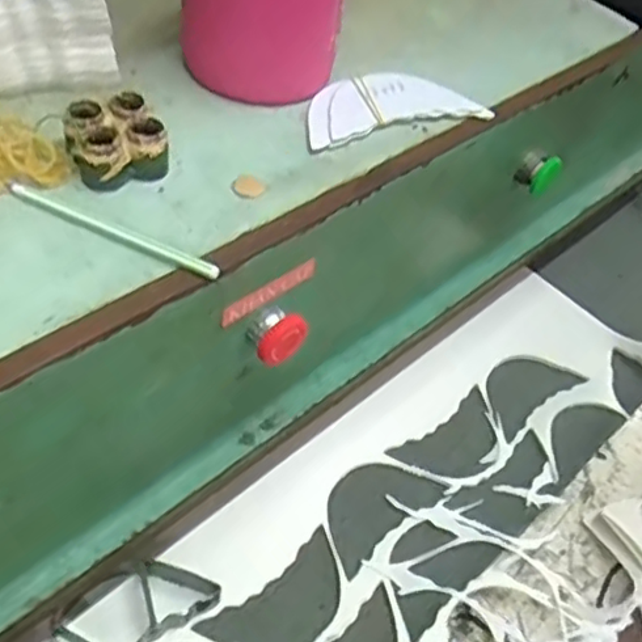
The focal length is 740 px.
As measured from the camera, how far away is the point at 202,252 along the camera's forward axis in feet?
1.441

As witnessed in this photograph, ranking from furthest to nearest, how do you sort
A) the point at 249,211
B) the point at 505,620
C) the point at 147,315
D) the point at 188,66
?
the point at 505,620
the point at 188,66
the point at 249,211
the point at 147,315

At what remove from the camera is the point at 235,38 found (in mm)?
539

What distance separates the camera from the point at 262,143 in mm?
528

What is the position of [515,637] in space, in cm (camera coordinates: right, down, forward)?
(16.2, 26.4, 61.7)

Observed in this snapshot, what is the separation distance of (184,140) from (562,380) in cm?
50.7

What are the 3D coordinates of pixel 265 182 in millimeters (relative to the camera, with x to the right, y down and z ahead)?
(-37, -93, 496)

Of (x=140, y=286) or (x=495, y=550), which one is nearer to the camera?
(x=140, y=286)

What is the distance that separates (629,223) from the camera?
3.518ft

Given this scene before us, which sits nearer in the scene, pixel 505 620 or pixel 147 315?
pixel 147 315

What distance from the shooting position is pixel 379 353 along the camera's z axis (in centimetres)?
67.3

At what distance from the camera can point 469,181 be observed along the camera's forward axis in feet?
2.535

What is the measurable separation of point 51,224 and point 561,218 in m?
0.678

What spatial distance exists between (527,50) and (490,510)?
42.4 centimetres

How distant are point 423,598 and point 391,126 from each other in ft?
1.274

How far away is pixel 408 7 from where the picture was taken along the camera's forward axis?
70.0 cm

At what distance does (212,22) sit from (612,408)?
56.3 cm

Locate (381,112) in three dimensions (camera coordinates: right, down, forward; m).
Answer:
(0.047, -0.161, 0.571)

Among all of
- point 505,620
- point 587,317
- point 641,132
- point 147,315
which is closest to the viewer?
point 147,315

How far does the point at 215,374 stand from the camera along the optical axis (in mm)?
517

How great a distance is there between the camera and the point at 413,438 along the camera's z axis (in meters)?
0.735

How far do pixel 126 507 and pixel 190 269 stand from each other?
7.92 inches
